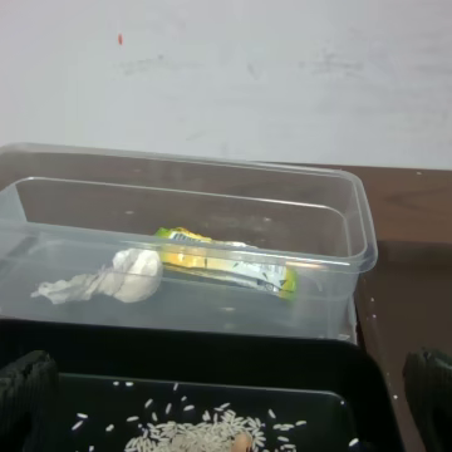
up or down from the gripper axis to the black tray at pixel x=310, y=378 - down
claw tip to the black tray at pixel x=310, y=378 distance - 8 inches
